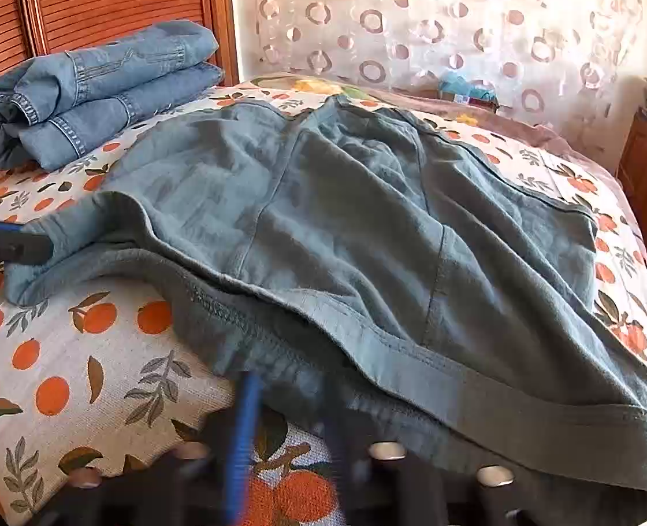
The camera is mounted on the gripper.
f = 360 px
> what depth is point x=432, y=207 at
Use inches. Number only.
8.1
> What's the camera's distance to the bed @ x=71, y=362? Use inches. Number only.
4.7
> depth from camera for point x=281, y=152
Use inches. Number only.
9.4
> Give the depth of point x=515, y=343 relative to the camera. Use inches. Number only.
5.2
